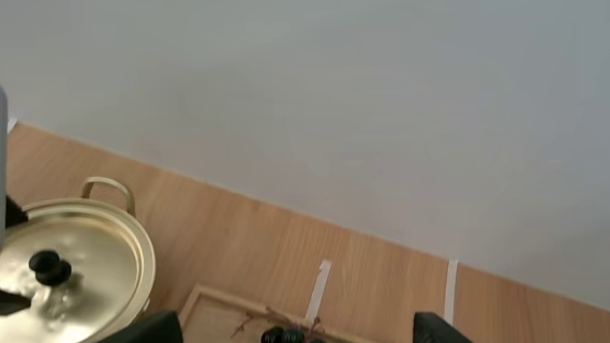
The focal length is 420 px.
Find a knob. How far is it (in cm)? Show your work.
Location: (53, 270)
Edges: (41, 251), (60, 283)
Span in pixels = √((60 - 41)² + (283 - 251)²) = 37 px
Real span ≈ 3.2 cm
Distance = focal length × real span / span in pixels = 420 × 3.2 / 37 = 36.3 cm
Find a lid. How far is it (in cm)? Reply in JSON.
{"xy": [80, 258], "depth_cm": 38.9}
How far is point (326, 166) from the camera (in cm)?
47.6
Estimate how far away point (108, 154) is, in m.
0.546
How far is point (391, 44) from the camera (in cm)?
33.9
